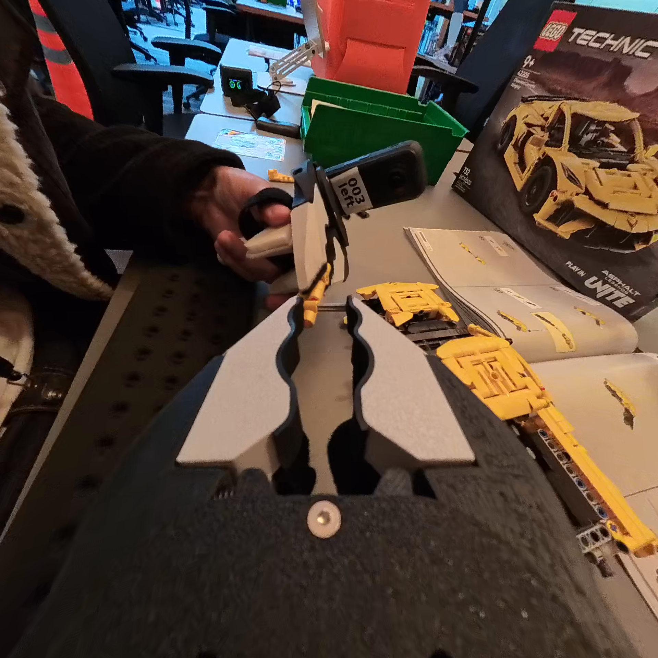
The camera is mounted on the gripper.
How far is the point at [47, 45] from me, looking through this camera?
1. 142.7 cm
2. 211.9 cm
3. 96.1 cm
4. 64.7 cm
1
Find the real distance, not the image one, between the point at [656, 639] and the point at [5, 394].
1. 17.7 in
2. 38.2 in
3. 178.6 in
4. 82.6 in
1
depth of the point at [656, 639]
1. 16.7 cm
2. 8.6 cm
1
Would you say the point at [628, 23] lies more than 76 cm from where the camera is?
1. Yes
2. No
2
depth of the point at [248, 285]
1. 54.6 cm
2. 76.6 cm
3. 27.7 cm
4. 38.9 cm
3
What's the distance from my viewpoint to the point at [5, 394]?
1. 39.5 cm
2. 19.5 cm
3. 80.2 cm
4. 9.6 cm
2
